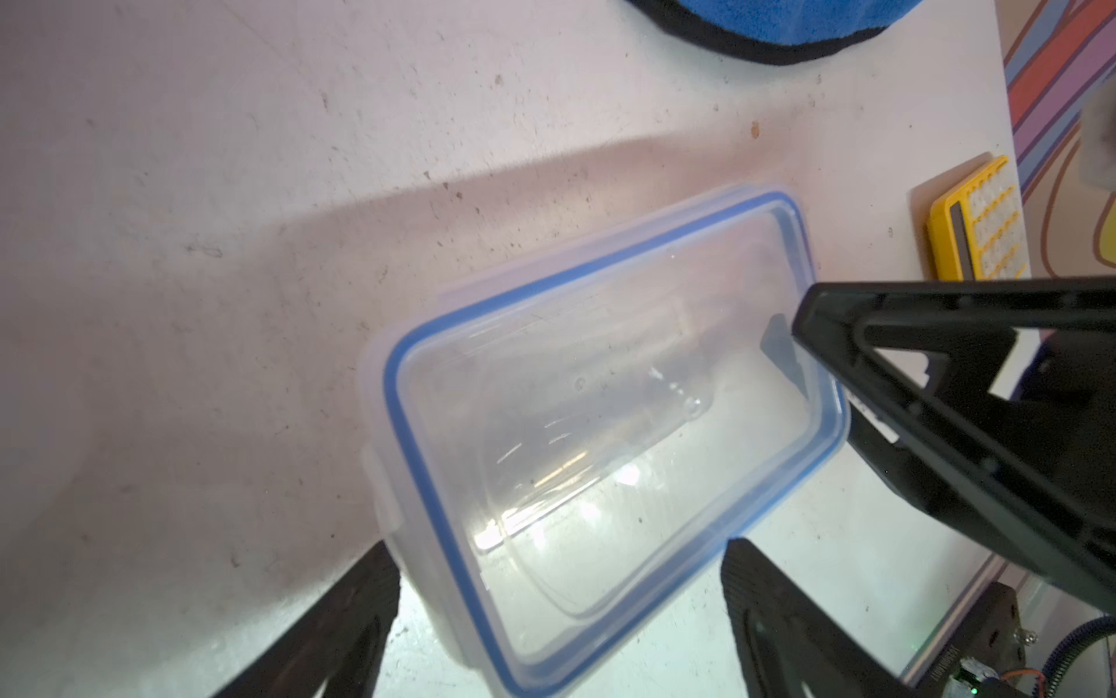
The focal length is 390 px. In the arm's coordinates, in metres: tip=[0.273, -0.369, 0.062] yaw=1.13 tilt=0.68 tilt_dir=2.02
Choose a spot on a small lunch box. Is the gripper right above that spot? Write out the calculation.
Small lunch box: pixel (604, 423)
Spot straight below the gripper: (501, 505)
Gap right in the image ~ 0.041 m
Gap up in the image ~ 0.024 m
Image right, in the arm's axes = (cos(yaw), sin(yaw)) = (cos(1.13), sin(1.13)) = (0.427, 0.904)
Image up, in the arm's axes = (-sin(yaw), cos(yaw)) = (-0.904, 0.427)
Move = gap right * image right + gap up * image up = 0.041 * (0.427, 0.904) + 0.024 * (-0.904, 0.427) = (-0.004, 0.047) m
New position = tip + move = (0.273, -0.369) + (-0.004, 0.047) = (0.269, -0.322) m
Length of the move = sqrt((-0.004)**2 + 0.047**2) = 0.047 m
Lined up (within 0.02 m)? 0.047 >= 0.02, so no
